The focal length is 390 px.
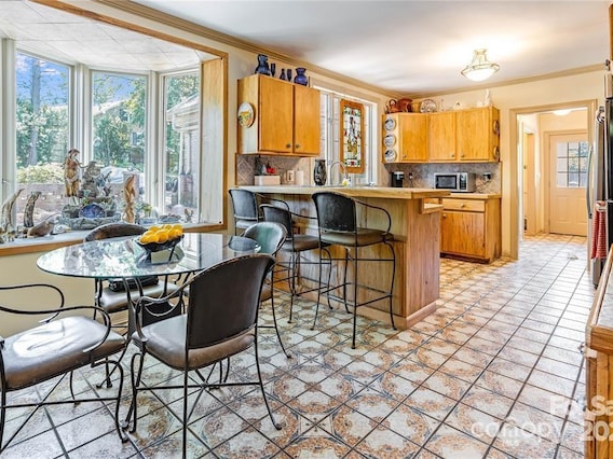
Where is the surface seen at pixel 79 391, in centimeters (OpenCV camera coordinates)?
(-124, 89, 215)

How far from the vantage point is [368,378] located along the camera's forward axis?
2251mm

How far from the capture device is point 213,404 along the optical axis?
2.00 m

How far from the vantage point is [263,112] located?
391 cm

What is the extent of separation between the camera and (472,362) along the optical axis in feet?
7.97

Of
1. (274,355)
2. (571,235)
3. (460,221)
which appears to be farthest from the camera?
(571,235)

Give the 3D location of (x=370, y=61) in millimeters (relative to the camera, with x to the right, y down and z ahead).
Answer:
(790, -2056, 4707)

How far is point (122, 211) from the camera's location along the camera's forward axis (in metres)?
3.68

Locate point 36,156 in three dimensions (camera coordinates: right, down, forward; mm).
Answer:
(-2248, -607, 3272)

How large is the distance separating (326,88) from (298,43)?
117 centimetres

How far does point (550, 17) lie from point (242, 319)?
3767 millimetres

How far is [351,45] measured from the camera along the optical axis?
13.6 ft

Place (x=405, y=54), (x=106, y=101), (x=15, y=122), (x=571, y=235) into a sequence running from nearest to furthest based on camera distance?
(x=15, y=122), (x=106, y=101), (x=405, y=54), (x=571, y=235)

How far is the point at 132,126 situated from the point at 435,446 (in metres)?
3.75

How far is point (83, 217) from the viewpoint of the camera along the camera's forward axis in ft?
11.3

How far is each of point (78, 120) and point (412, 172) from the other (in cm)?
499

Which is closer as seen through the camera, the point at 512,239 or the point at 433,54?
the point at 433,54

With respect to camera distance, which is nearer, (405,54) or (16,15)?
(16,15)

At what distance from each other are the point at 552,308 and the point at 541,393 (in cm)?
167

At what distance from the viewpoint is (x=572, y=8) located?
320cm

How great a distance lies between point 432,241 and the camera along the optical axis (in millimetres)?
3291

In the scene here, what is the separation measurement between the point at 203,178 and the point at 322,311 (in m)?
1.88

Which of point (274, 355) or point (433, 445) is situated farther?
point (274, 355)
